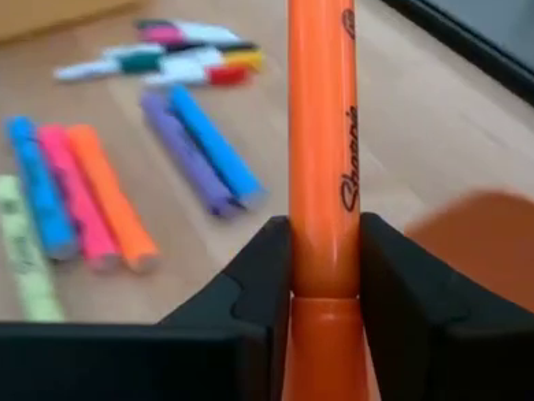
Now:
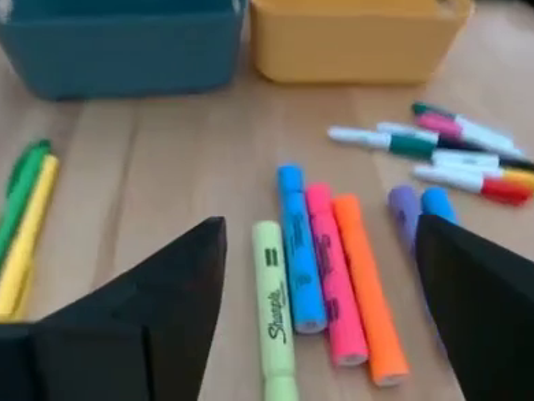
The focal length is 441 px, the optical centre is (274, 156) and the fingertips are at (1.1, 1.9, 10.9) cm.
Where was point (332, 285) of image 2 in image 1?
[74, 208]
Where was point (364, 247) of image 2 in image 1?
[102, 163]
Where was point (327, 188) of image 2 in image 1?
[58, 126]
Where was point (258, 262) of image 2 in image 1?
out of view
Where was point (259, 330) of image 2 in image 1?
[8, 271]
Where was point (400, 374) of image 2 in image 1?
[148, 254]
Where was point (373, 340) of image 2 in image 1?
[120, 237]
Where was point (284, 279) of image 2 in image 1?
[27, 221]
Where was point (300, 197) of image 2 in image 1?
[32, 145]
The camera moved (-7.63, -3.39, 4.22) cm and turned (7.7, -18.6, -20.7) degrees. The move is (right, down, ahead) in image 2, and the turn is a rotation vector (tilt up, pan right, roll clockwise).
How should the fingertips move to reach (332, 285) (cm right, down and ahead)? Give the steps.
In image 1: (74, 208)
Lens distortion: small
With the camera's turn undone = (74, 208) rotated by (-7.7, 18.6, 20.7) degrees = (210, 216)
Shift in x = 210 - 332 = -122 px
Pixels from centre = 210 - 274 = -64 px
Depth = (focal length * move right - pixels from centre * move ahead) / shift = (441 * (-7.63) - (-64) * 4.22) / (-122) = (-3364.83 - (-270.08)) / (-122) = -3094.75 / (-122) = 25.4 cm
Right of the camera = (x - centre x) * depth / focal length = (332 - 274) * 25.4 / 441 = 3.3 cm
Down from the camera = (y - centre y) * depth / focal length = (285 - 156) * 25.4 / 441 = 7.4 cm
Offset = (right, down, depth) - fingertips = (3.3, 7.4, 25.4) - (1.1, 1.9, 10.9) = (2.2, 5.5, 14.5) cm
Between the fingers? no
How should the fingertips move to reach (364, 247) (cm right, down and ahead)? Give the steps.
In image 1: (102, 163)
Lens distortion: small
With the camera's turn undone = (102, 163) rotated by (-7.7, 18.6, 20.7) degrees = (248, 187)
Shift in x = 248 - 364 = -116 px
Pixels from centre = 248 - 274 = -26 px
Depth = (focal length * move right - pixels from centre * move ahead) / shift = (441 * (-7.63) - (-26) * 4.22) / (-116) = (-3364.83 - (-109.72)) / (-116) = -3255.11 / (-116) = 28.1 cm
Right of the camera = (x - centre x) * depth / focal length = (364 - 274) * 28.1 / 441 = 5.7 cm
Down from the camera = (y - centre y) * depth / focal length = (247 - 156) * 28.1 / 441 = 5.8 cm
Offset = (right, down, depth) - fingertips = (5.7, 5.8, 28.1) - (1.1, 1.9, 10.9) = (4.6, 3.9, 17.2) cm
Between the fingers? no
